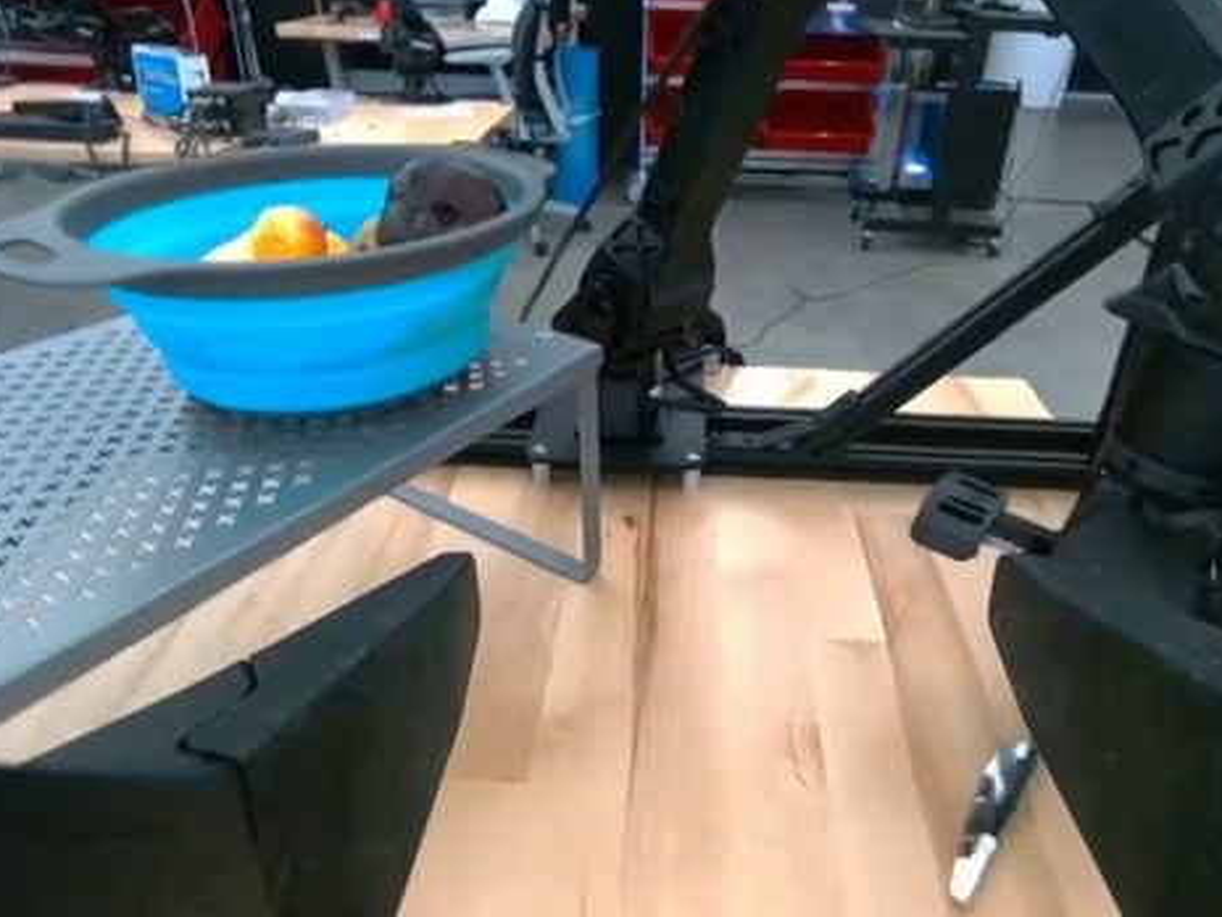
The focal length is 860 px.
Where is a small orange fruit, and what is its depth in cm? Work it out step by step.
Location: (285, 235)
Edge pixels: (250, 235), (324, 230)
Apparent span = sqrt((324 - 250)**2 + (235 - 230)**2) = 74 px
Actual span ~ 2.9 cm
Distance from the camera = focal length * actual span / apparent span = 860 * 2.9 / 74 = 33.7 cm
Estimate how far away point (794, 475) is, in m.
0.614
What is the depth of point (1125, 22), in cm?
30.8
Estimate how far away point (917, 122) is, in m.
3.786
